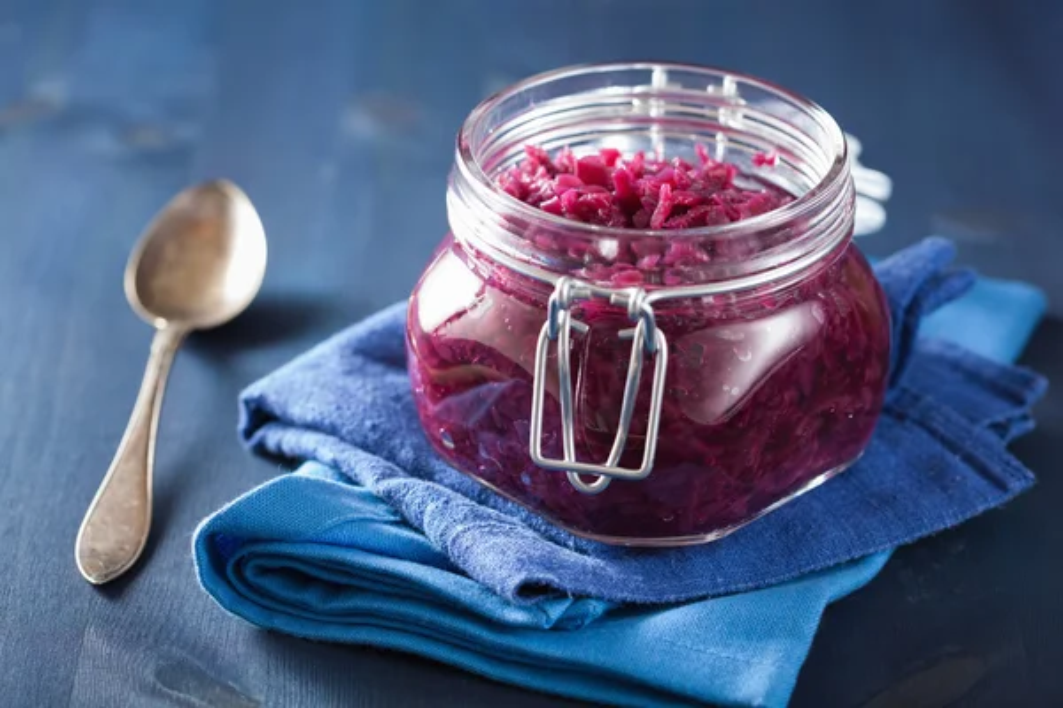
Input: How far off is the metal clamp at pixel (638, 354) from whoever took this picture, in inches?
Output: about 19.3 in
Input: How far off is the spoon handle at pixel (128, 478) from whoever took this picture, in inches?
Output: about 22.1 in
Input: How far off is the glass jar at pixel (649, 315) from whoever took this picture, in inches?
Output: about 19.2 in
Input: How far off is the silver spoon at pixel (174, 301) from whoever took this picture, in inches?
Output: about 25.0 in
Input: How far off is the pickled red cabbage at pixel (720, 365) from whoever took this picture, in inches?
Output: about 20.1 in
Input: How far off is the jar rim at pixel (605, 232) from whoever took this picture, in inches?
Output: about 19.8 in
